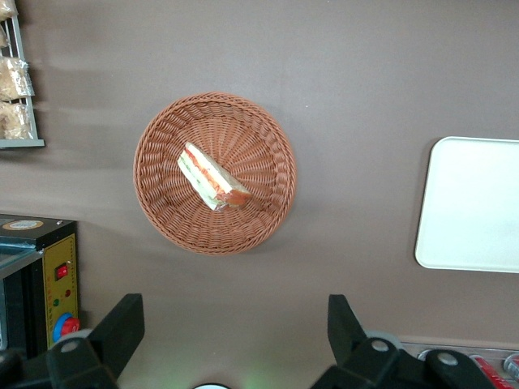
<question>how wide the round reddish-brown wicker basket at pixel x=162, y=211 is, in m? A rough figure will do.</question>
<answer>0.29</answer>
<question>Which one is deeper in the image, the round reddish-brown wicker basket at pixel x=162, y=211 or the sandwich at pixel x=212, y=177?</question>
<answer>round reddish-brown wicker basket</answer>
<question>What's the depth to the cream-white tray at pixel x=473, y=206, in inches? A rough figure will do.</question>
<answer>24</answer>
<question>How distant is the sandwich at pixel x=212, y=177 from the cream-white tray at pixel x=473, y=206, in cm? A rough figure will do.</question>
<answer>51</answer>
